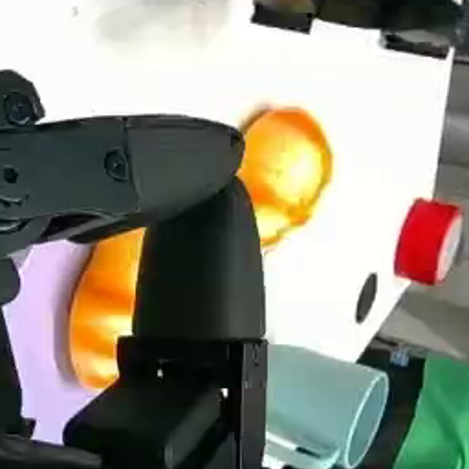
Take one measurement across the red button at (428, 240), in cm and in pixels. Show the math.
True size ≈ 9.4 cm
Edge pixels: (419, 282), (437, 200)
Size in the image = √((437 - 419)² + (282 - 200)²) = 84 px
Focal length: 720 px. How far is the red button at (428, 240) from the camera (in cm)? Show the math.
Depth = focal length × true size / size in the image = 720 × 9.4 / 84 = 80.6 cm
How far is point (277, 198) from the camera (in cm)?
43.4
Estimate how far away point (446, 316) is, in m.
2.330
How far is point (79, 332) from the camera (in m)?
0.336
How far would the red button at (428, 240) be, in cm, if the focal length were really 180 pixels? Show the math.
Depth = focal length × true size / size in the image = 180 × 9.4 / 84 = 20.1 cm
